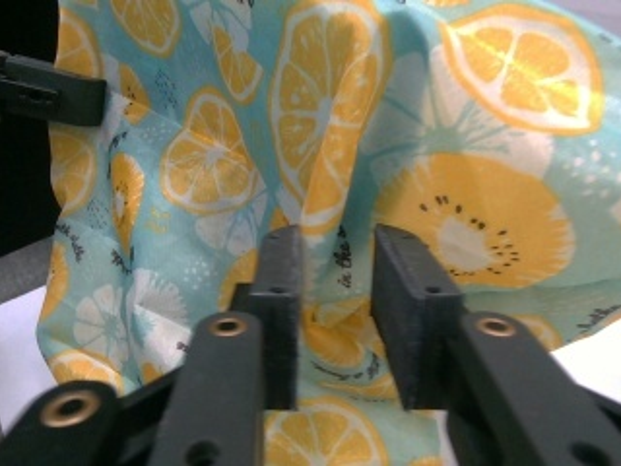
Between the lemon-print bag @ (474, 136) and the spot at pixel (156, 224), the one more in the foreground is the lemon-print bag @ (474, 136).
The camera sees the spot at pixel (49, 105) at a depth of 19.4 cm.
Judging by eye, the spot at pixel (371, 37) is 9.0 cm from the camera.
The distance between the lens and the spot at pixel (70, 311) is 21.9 cm.
Looking through the camera, the spot at pixel (325, 416) is about 15.7 cm away.
From the viewpoint of this photo, the spot at pixel (74, 338) is 21.7 cm away.
